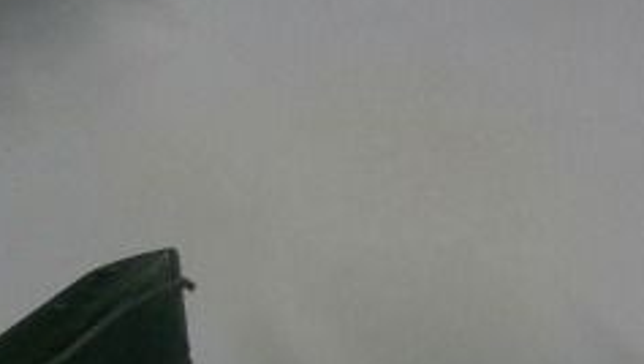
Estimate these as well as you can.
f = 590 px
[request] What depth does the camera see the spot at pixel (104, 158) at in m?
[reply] 0.245 metres
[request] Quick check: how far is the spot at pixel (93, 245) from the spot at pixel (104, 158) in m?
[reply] 0.047 metres
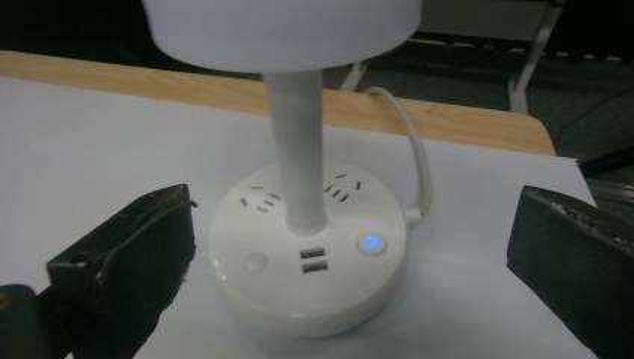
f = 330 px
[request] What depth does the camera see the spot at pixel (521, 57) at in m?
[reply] 1.793 metres
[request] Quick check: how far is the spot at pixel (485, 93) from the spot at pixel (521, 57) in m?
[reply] 0.483 metres
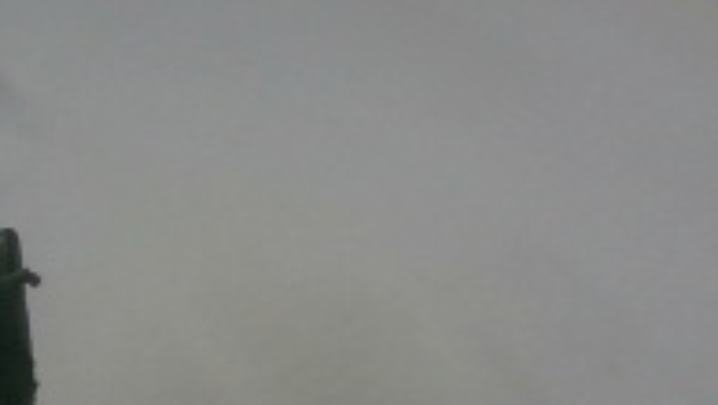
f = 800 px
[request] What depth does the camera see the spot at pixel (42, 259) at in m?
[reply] 0.275 metres
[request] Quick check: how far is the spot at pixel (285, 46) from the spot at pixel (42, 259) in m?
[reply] 0.160 metres
